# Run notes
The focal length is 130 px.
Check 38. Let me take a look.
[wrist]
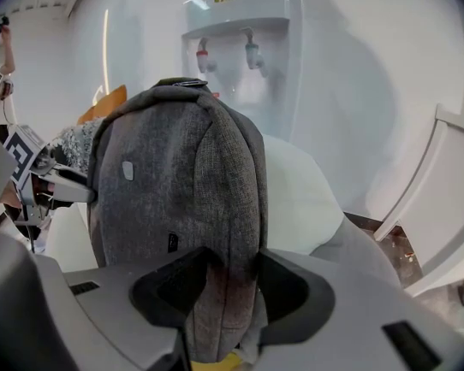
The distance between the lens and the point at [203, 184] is 98 millimetres.
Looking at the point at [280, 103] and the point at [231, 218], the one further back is the point at [280, 103].
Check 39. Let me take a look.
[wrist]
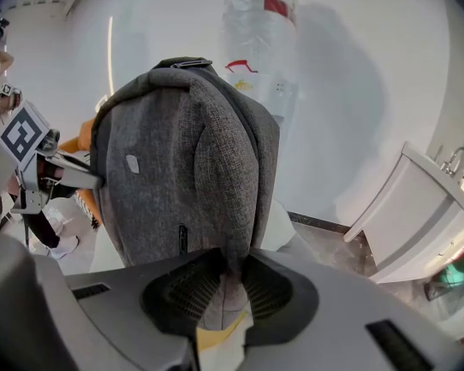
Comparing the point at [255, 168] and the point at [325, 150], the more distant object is the point at [325, 150].
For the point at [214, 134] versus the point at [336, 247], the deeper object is the point at [336, 247].
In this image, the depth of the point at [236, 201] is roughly 85 millimetres.
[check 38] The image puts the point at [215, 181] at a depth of 96 millimetres.
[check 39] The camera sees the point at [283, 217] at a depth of 370 millimetres.
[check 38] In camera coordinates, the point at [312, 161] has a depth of 167 millimetres.
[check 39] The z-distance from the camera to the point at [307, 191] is 731 millimetres.
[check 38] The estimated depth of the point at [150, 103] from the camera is 111 millimetres.
